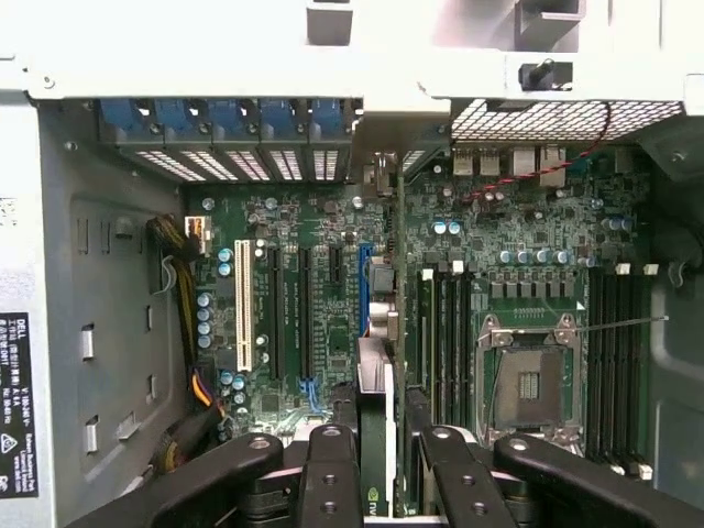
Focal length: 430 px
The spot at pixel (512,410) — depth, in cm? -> about 30.7 cm
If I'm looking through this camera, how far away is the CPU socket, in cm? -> about 30.9 cm
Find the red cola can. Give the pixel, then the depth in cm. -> I don't see a red cola can.
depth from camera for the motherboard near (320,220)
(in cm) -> about 29.6 cm
